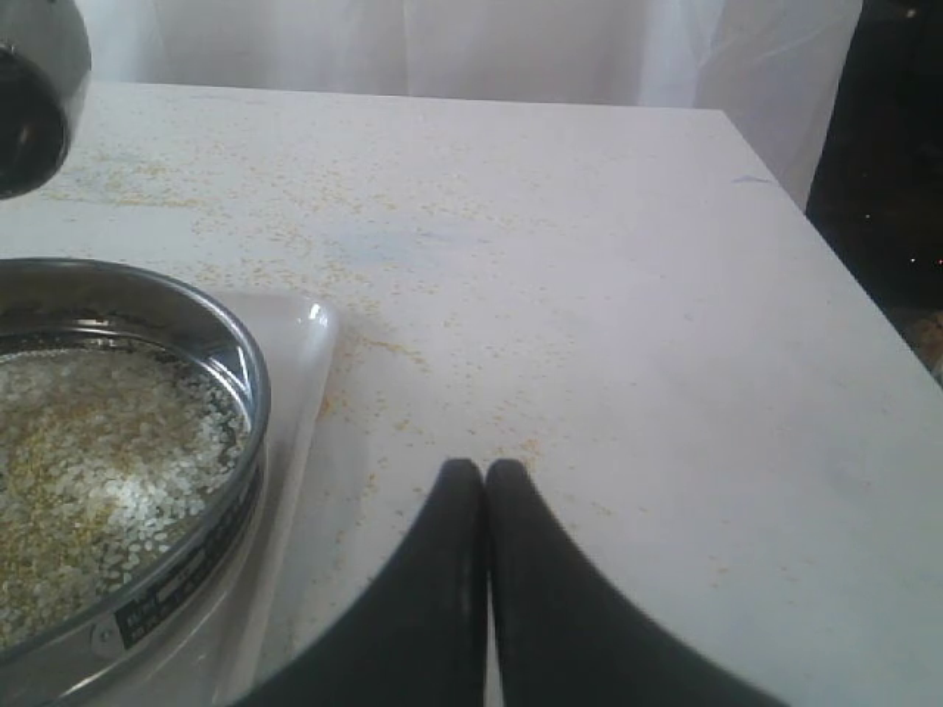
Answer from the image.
Tool tip moves 51 cm along its heading. Still short of the tray seen at (302, 399) afterwards?
a: No
b: Yes
a
How far is the sieve seen at (243, 370) beyond where the jaws currently end, along the gripper axis?
a: 6.3 cm
b: 10.8 cm
c: 3.7 cm
d: 18.6 cm
d
On which side, left or right, of the fingers is the sieve seen at (243, 370)?
a: right
b: left
b
